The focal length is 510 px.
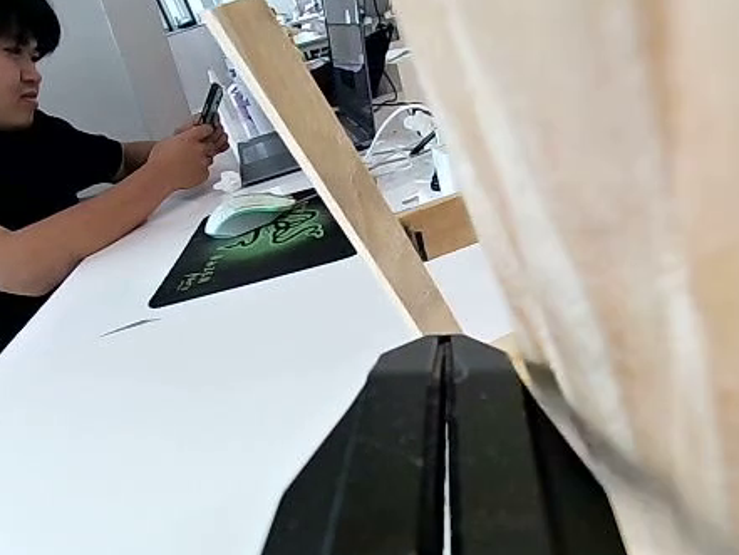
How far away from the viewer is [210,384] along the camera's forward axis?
0.426 m

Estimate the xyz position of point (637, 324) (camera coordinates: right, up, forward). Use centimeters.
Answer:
(3.9, -0.7, 6.8)

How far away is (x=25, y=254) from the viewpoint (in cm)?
78.2

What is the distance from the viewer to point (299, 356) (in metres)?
0.423

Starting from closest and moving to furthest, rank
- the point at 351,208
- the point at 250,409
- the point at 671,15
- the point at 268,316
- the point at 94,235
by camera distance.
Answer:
the point at 671,15
the point at 351,208
the point at 250,409
the point at 268,316
the point at 94,235

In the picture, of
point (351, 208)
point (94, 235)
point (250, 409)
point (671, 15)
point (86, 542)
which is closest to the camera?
point (671, 15)

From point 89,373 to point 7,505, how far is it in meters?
0.149

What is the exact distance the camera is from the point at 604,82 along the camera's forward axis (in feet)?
0.195

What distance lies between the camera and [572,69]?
0.061 meters

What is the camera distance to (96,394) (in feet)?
1.523

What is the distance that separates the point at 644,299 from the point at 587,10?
0.037 meters

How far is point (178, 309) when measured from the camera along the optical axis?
0.570 metres

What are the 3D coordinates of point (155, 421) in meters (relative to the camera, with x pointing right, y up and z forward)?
(-0.160, -0.110, 0.404)

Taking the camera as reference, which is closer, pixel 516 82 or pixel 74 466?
pixel 516 82

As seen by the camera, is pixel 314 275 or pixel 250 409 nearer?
pixel 250 409

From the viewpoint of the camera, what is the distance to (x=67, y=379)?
50.1cm

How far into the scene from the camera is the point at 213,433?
37.0 centimetres

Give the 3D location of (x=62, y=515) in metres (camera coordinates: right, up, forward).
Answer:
(-0.194, -0.153, 0.344)

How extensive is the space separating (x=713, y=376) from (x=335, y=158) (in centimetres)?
16.8

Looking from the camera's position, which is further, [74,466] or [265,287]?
[265,287]

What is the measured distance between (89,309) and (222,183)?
35.1cm

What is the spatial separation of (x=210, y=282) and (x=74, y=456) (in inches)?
9.77

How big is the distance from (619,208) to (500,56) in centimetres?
2.5
